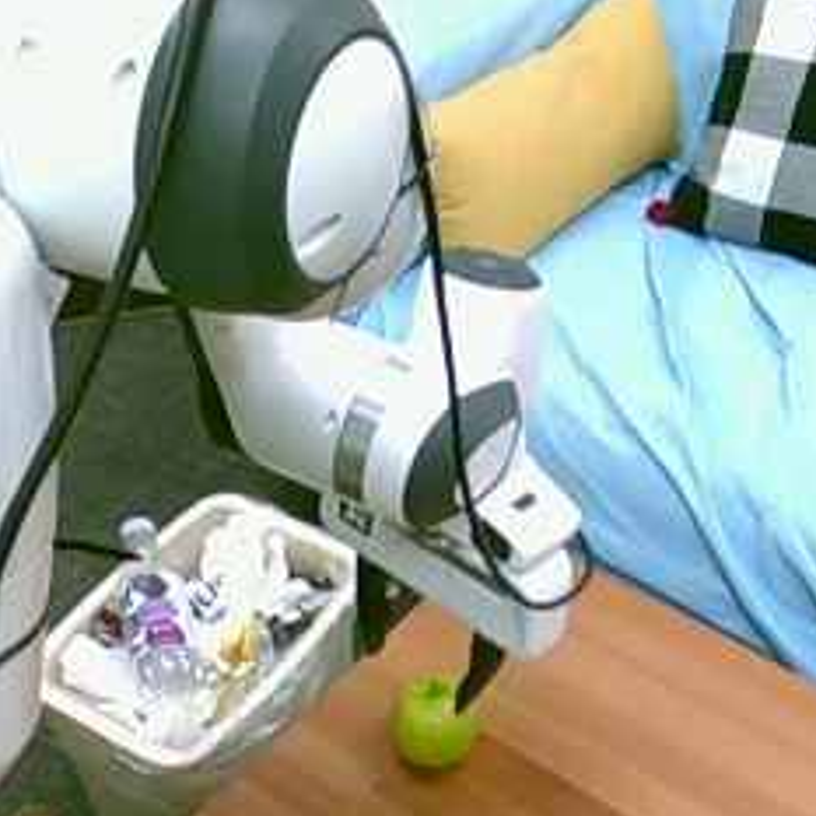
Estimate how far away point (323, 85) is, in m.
0.382
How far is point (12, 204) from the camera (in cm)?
39.2
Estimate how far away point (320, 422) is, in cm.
79.0
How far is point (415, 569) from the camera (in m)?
0.982
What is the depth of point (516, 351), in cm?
82.1
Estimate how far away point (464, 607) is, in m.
0.965
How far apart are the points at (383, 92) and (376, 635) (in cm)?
69.3
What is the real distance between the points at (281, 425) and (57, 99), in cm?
41.9
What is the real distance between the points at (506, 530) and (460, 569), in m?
0.071
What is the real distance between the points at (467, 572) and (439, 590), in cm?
3.5
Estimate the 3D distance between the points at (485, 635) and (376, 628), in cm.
11.5
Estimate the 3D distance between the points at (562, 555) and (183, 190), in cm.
57.9
